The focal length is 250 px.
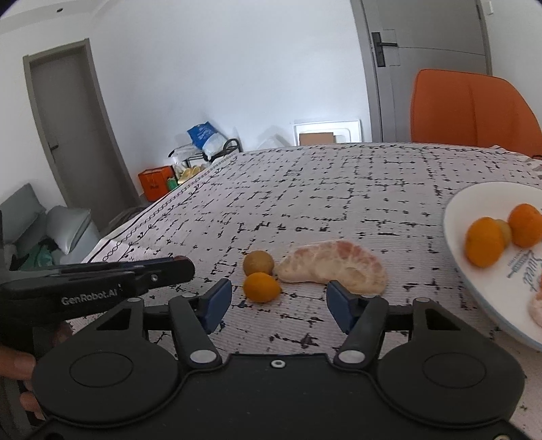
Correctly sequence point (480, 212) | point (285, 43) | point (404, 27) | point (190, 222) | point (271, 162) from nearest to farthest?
1. point (480, 212)
2. point (190, 222)
3. point (271, 162)
4. point (404, 27)
5. point (285, 43)

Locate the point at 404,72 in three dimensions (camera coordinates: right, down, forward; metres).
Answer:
(0.774, -0.925, 1.209)

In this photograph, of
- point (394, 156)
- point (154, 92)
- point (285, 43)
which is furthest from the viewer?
point (154, 92)

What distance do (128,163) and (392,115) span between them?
100.53 inches

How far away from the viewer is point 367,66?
127.6 centimetres

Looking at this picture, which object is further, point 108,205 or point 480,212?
point 108,205

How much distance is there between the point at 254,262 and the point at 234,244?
6.7cm

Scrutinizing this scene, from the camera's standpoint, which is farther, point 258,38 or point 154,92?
point 154,92

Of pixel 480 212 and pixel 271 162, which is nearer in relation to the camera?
pixel 480 212

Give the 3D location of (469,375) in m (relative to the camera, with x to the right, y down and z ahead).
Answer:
(0.046, 0.036, 0.039)

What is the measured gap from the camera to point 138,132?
2.193 meters

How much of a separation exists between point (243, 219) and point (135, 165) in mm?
2680

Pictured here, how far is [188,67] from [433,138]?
6.257 ft

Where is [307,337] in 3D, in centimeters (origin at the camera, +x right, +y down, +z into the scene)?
(1.9, 7.6, 15.5)

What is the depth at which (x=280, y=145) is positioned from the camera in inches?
65.56

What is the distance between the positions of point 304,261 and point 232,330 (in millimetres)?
78

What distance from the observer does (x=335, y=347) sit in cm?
14.4

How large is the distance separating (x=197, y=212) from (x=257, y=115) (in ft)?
5.309

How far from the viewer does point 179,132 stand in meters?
2.058

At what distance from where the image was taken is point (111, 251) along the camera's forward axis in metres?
0.303

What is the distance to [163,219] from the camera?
1.143 feet

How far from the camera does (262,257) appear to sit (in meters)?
0.206

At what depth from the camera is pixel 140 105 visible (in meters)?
1.993
